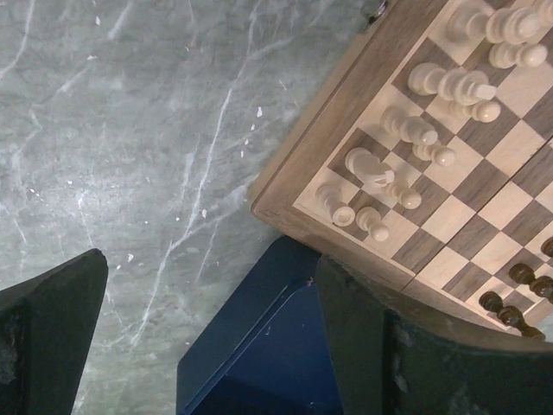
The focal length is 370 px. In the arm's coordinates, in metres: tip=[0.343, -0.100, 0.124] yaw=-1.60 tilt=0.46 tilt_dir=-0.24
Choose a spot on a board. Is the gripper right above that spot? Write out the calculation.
Board: at (502, 198)
Going straight down, the gripper lands at: (200, 160)
Gap right in the picture ≈ 0.214 m
Gap up in the picture ≈ -0.025 m
Picture right, in the arm's axes = (cos(yaw), sin(yaw)) = (cos(-1.60), sin(-1.60)) = (-0.029, -1.000)
Picture up, in the arm's axes = (-sin(yaw), cos(yaw)) = (1.000, -0.029)
Move = gap right × picture right + gap up × picture up = 0.214 × (-0.029, -1.000) + (-0.025) × (1.000, -0.029) = (-0.031, -0.213) m
Target = tip + move = (0.343, -0.100) + (-0.031, -0.213) = (0.312, -0.313) m
Distance to move = √((-0.031)² + (-0.213)²) = 0.215 m
Lined up (within 0.02 m)? 0.215 ≥ 0.02, so no
